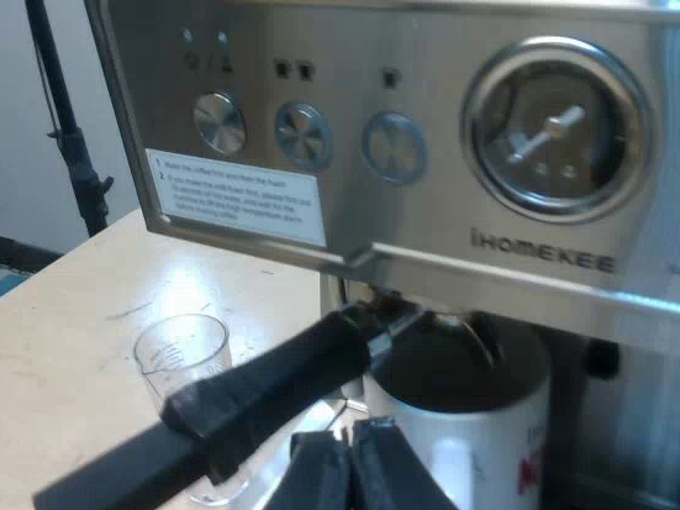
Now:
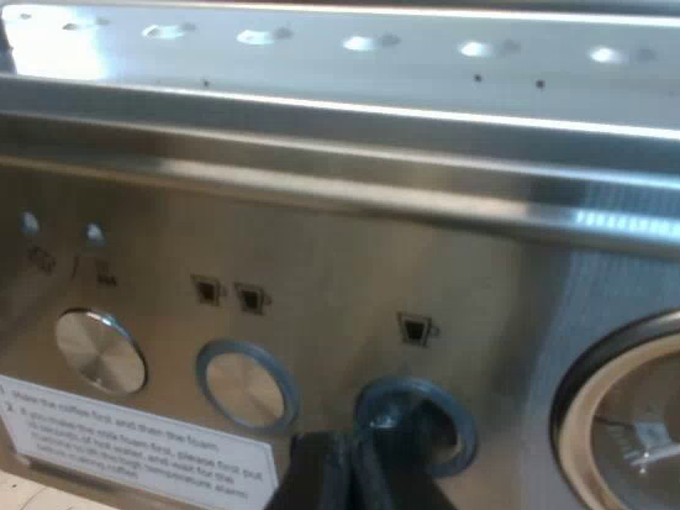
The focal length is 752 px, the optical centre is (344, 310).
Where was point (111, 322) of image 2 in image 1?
[228, 99]
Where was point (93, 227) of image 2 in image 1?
[221, 34]
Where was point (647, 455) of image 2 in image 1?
[516, 152]
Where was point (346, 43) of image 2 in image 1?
out of view
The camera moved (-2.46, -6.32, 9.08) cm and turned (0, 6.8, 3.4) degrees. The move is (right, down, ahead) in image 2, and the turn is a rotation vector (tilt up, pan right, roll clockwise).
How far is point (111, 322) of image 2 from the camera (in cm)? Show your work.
Same point in image 1: (228, 99)
Lens distortion: small
Corrected for the turn = (228, 99) rotated by (0, -6.8, -3.4) degrees = (122, 103)
Shift in y = 103 - 322 = -219 px
Pixels from centre = 103 - 310 = -207 px
Depth = (focal length * move down - pixels from centre * move ahead) / shift = (752 * (-6.32) - (-207) * 9.08) / (-219) = (-4752.64 - (-1879.56)) / (-219) = -2873.08 / (-219) = 13.1 cm
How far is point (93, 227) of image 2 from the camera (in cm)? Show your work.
Same point in image 1: (221, 34)
Lens distortion: small
Corrected for the turn = (221, 34) rotated by (0, -6.8, -3.4) degrees = (110, 37)
Shift in y = 37 - 227 = -190 px
Pixels from centre = 37 - 310 = -273 px
Depth = (focal length * move down - pixels from centre * move ahead) / shift = (752 * (-6.32) - (-273) * 9.08) / (-190) = (-4752.64 - (-2478.84)) / (-190) = -2273.8 / (-190) = 12.0 cm
